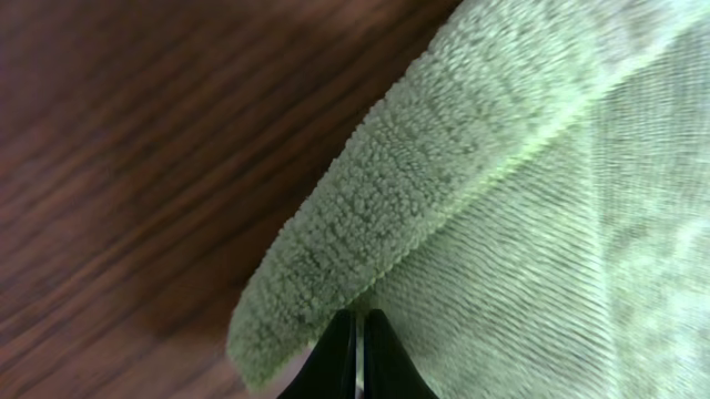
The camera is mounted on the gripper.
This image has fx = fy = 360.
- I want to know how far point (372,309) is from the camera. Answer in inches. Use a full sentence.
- From where the picture was taken, point (372,309) is about 3.6 in away.
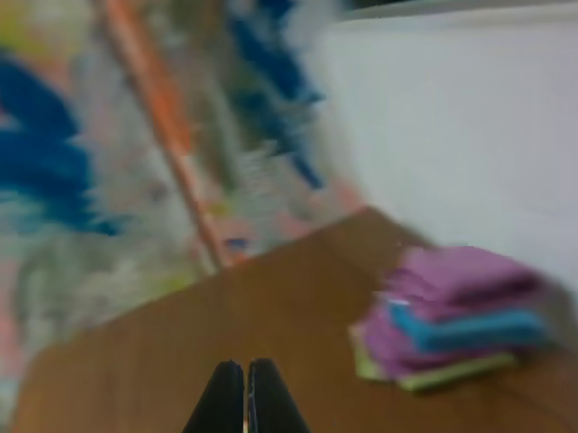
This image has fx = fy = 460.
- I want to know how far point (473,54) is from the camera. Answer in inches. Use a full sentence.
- From where the picture was taken, point (473,54) is about 22.2 in away.
